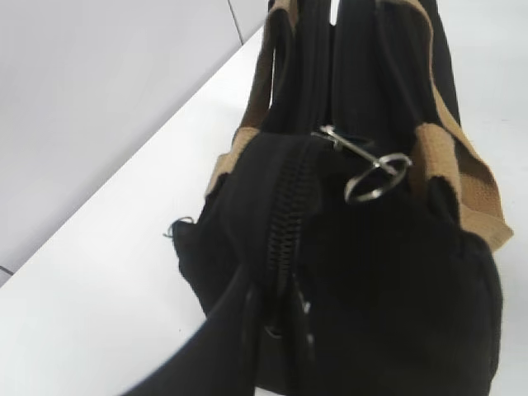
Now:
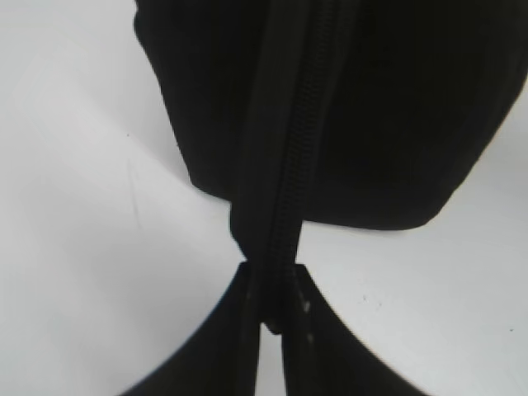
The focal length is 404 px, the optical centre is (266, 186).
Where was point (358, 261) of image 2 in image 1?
out of view
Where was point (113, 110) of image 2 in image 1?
[158, 305]
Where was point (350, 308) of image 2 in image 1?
out of view
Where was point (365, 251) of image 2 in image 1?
out of view
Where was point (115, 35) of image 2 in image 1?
[162, 233]
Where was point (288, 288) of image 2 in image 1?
on the gripper
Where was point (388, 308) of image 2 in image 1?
out of view
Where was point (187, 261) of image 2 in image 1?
out of view
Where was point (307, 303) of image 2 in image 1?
on the gripper
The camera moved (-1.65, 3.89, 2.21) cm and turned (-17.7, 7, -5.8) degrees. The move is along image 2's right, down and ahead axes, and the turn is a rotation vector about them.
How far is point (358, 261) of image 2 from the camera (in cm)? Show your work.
In image 1: out of view, so can't triangulate
Depth ≈ 25.2 cm
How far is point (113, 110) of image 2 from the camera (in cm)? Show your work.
In image 1: (158, 305)
Lens distortion: small
With the camera's turn undone = (158, 305) rotated by (17.7, -7, 5.8) degrees = (103, 165)
Disparity in y = 165 - 110 = 55 px
Pixels from centre = 165 - 186 = -21 px
Depth = (focal length × move down - pixels from centre × move ahead) / disparity = (404 × 3.89 - (-21) × 2.21) / 55 = (1571.56 - (-46.41)) / 55 = 1617.97 / 55 = 29.4 cm
